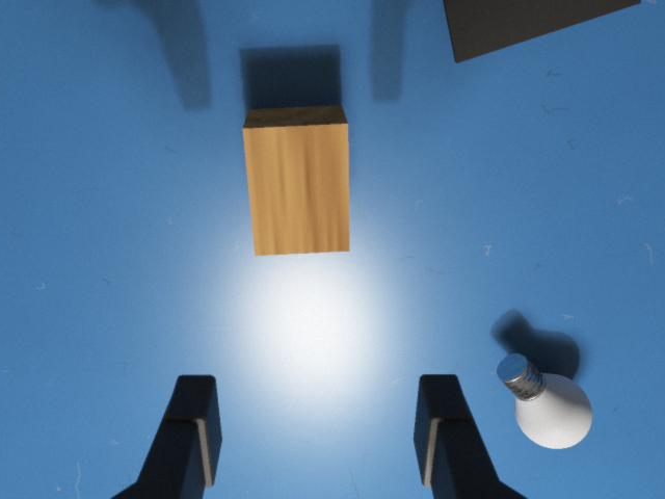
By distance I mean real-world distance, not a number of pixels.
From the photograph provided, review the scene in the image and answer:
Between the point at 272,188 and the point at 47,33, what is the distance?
86mm

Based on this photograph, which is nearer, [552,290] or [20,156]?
[20,156]

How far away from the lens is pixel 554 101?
0.201 metres

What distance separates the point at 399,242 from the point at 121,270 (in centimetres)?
10.7

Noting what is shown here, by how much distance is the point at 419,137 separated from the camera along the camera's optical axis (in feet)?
0.668

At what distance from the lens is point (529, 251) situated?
227 millimetres

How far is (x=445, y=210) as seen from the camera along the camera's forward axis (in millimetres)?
217

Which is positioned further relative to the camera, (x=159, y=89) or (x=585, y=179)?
(x=585, y=179)

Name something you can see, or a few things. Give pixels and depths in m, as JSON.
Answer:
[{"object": "bulb", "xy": [546, 403], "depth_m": 0.232}, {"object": "block", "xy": [298, 179], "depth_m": 0.183}]

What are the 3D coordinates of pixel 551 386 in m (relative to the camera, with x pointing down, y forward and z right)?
(0.054, 0.234, 0.087)

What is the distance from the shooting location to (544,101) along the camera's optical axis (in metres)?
0.201

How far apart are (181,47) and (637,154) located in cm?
16.3

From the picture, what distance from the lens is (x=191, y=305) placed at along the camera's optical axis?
0.229 m

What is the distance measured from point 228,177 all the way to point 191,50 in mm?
44

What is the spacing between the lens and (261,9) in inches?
7.14

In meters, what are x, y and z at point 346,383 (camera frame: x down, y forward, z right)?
(0.058, 0.252, 0.006)

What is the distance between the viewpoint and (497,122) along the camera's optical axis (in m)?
0.203

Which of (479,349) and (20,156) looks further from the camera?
(479,349)
